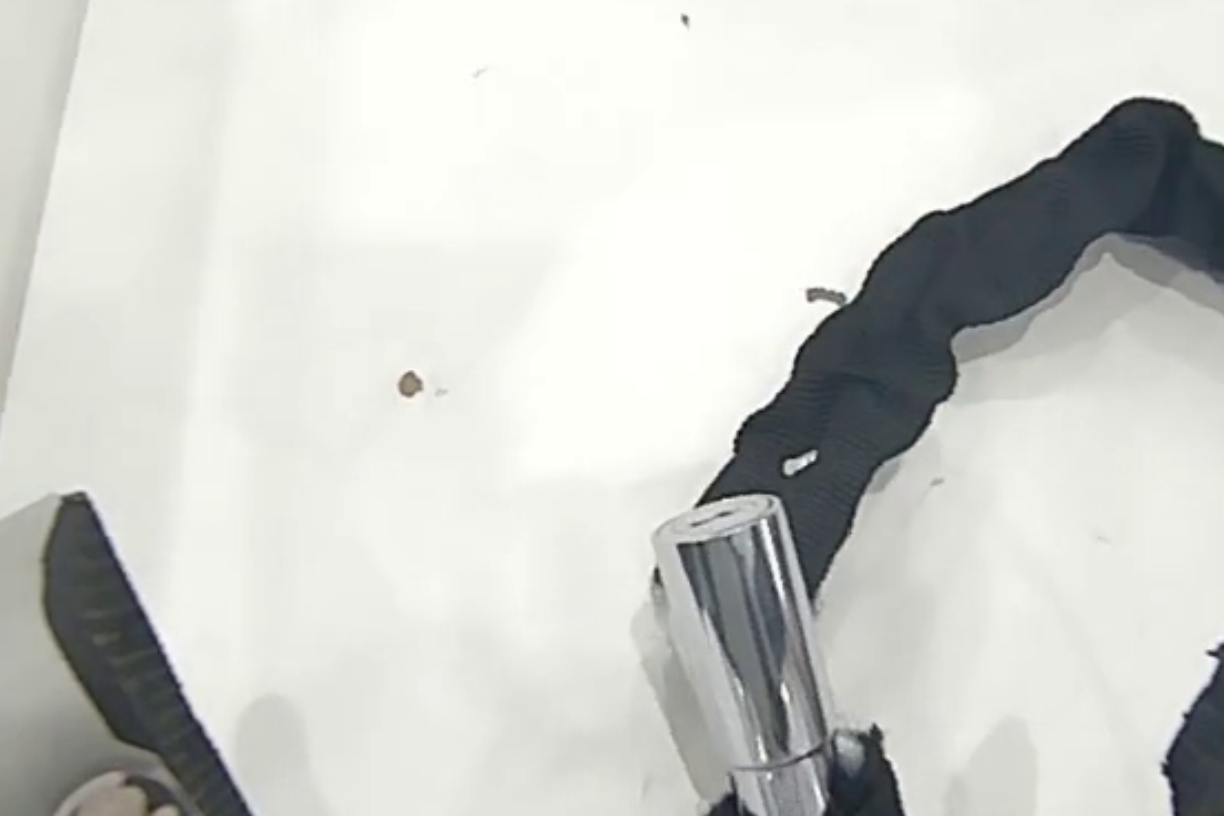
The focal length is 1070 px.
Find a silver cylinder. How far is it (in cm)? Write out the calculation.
Pixel: (735, 604)
Edge pixels: (689, 687), (820, 654)
Size in pixels = √((820 - 689)² + (687 - 654)²) = 135 px
Physical size ≈ 1.9 cm
Depth = focal length · physical size / size in pixels = 1070 · 1.9 / 135 = 15.1 cm
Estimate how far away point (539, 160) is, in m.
0.217
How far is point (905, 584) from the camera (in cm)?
18.7
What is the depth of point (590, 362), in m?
0.200
